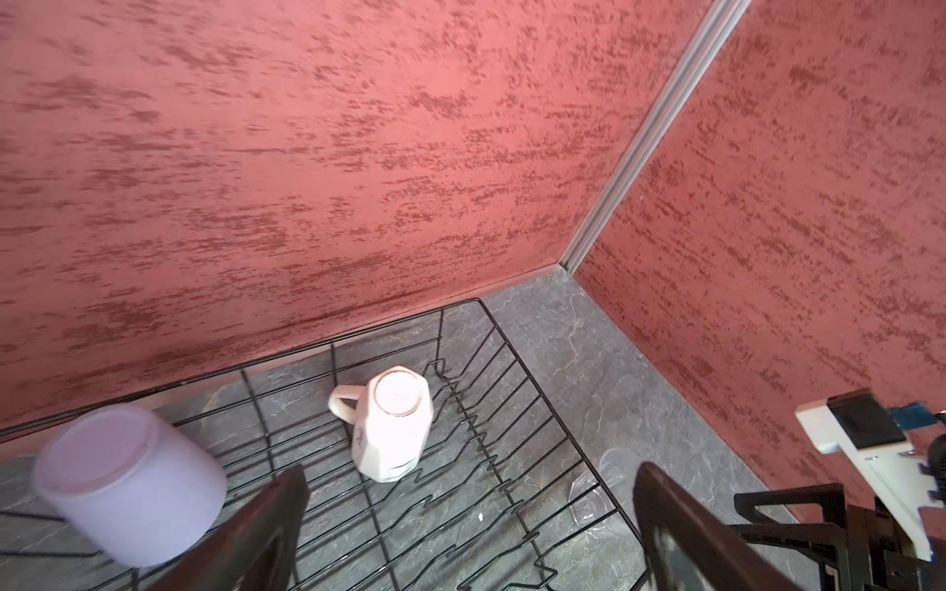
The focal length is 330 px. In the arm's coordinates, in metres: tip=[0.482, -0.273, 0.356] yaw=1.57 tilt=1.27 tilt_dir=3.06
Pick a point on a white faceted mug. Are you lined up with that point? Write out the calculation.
White faceted mug: pixel (390, 424)
Going straight down, the gripper lands: below the picture
Error right in the picture ≈ -0.017 m
Error up in the picture ≈ 0.108 m
Picture right, in the arm's axes = (cos(yaw), sin(yaw)) = (cos(1.57), sin(1.57)) = (0.001, 1.000)
Picture up, in the arm's axes = (-sin(yaw), cos(yaw)) = (-1.000, 0.001)
Move = error right × picture right + error up × picture up = -0.017 × (0.001, 1.000) + 0.108 × (-1.000, 0.001) = (-0.108, -0.017) m
New position = tip + move = (0.482, -0.273) + (-0.108, -0.017) = (0.374, -0.290) m
Distance to move = √((-0.108)² + (-0.017)²) = 0.109 m
Lined up (within 0.02 m)? 0.109 ≥ 0.02, so no
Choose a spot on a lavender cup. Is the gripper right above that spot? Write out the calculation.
Lavender cup: pixel (128, 491)
Going straight down, the gripper lands: below the picture
Error right in the picture ≈ -0.177 m
Error up in the picture ≈ 0.041 m
Picture right, in the arm's axes = (cos(yaw), sin(yaw)) = (cos(1.57), sin(1.57)) = (0.001, 1.000)
Picture up, in the arm's axes = (-sin(yaw), cos(yaw)) = (-1.000, 0.001)
Move = error right × picture right + error up × picture up = -0.177 × (0.001, 1.000) + 0.041 × (-1.000, 0.001) = (-0.041, -0.177) m
New position = tip + move = (0.482, -0.273) + (-0.041, -0.177) = (0.441, -0.450) m
Distance to move = √((-0.041)² + (-0.177)²) = 0.182 m
Lined up (within 0.02 m)? 0.182 ≥ 0.02, so no
